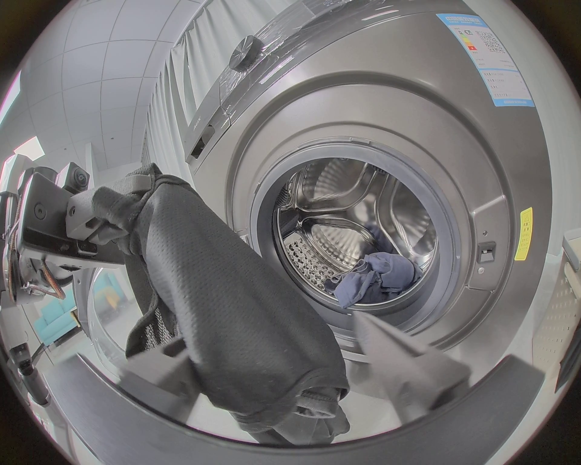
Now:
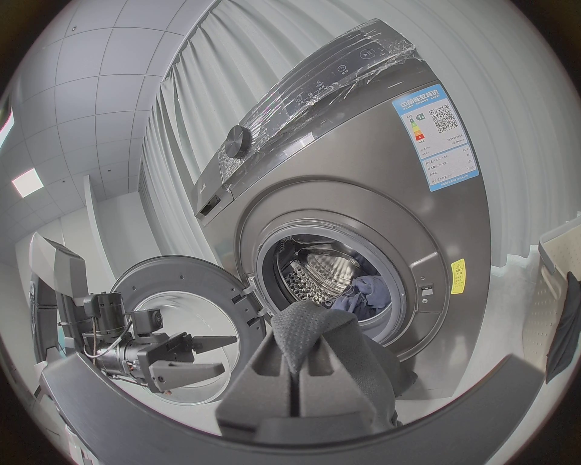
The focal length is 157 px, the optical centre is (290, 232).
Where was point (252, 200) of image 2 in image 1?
[254, 119]
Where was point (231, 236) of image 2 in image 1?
[223, 178]
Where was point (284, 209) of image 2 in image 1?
[297, 127]
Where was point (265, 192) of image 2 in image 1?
[272, 105]
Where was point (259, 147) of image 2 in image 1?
[271, 51]
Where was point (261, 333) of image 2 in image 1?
hidden
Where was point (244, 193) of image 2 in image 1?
[245, 113]
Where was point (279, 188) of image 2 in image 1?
[292, 99]
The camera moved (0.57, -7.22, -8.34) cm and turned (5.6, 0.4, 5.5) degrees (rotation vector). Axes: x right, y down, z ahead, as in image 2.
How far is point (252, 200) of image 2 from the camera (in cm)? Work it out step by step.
Same point in image 1: (254, 119)
Lens distortion: too large to triangulate
Estimated depth ≈ 28.4 cm
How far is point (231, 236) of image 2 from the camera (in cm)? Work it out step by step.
Same point in image 1: (223, 178)
Lens distortion: too large to triangulate
Estimated depth ≈ 36.7 cm
